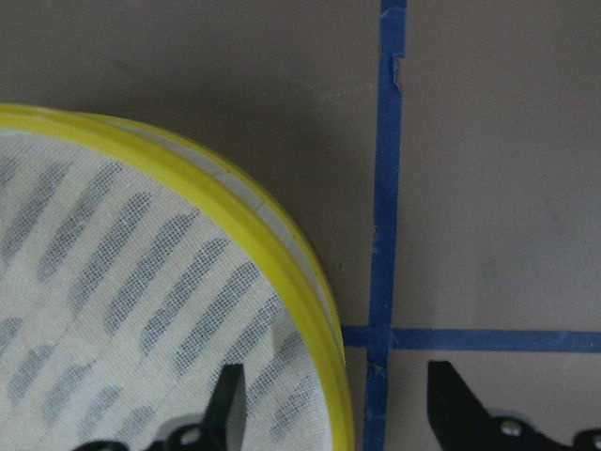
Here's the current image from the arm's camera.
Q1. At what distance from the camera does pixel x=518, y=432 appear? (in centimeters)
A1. I'd estimate 10.5 centimetres.

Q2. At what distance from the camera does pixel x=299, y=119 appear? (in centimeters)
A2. I'd estimate 17.8 centimetres.

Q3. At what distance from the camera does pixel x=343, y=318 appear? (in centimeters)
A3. I'd estimate 19.2 centimetres.

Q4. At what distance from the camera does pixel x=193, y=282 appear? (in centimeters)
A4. I'd estimate 16.6 centimetres.

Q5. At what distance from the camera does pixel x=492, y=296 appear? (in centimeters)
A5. I'd estimate 18.9 centimetres.

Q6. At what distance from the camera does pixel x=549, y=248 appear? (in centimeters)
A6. I'd estimate 18.5 centimetres.

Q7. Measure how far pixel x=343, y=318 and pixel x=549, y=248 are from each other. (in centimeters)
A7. Roughly 9.2 centimetres in a straight line.

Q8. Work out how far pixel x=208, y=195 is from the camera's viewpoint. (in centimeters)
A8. 12.4 centimetres from the camera.

